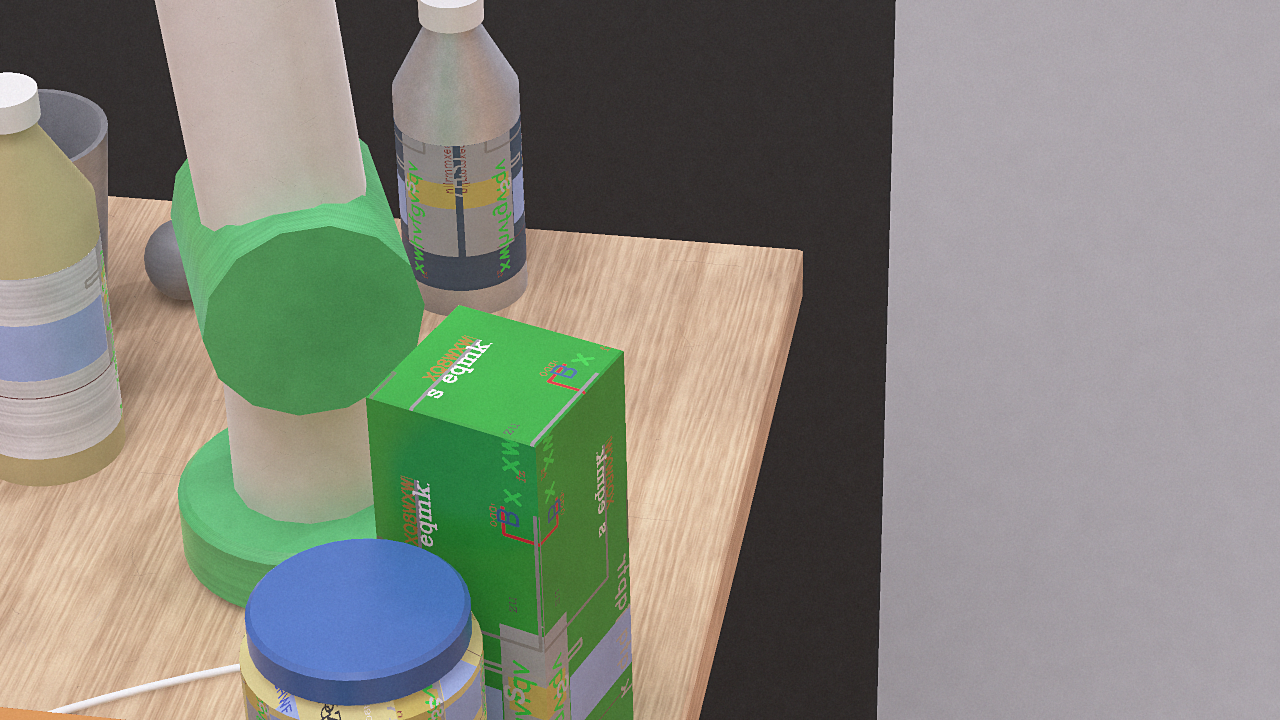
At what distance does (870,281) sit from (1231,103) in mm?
1548

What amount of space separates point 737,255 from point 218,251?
14.91 inches

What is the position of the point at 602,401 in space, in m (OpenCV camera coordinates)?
(-0.014, 0.015, 1.247)

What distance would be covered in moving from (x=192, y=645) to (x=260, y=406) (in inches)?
4.57

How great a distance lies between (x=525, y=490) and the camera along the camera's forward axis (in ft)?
3.995

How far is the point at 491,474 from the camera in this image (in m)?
1.222

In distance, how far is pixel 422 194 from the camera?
1.607 m

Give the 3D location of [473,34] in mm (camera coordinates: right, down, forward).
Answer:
(-76, -149, 1577)

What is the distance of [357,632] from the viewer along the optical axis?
120.2 cm

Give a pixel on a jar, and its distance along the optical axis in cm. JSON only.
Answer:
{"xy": [362, 637], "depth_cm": 120.0}

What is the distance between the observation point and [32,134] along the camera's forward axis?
4.802ft

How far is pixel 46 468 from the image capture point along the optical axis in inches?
60.20

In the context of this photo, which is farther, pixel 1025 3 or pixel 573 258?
pixel 1025 3

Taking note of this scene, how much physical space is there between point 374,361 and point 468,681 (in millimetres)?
220

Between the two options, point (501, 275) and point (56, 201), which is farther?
point (501, 275)

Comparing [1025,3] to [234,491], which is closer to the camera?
[234,491]

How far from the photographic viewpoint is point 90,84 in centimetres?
207.2

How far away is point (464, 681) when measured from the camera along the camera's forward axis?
121.0 cm
